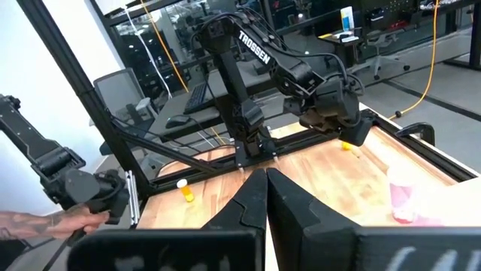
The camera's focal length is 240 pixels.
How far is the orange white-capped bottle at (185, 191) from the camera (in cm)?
68.9
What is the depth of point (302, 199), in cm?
7.4
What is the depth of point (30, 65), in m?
2.430
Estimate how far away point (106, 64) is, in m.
3.277
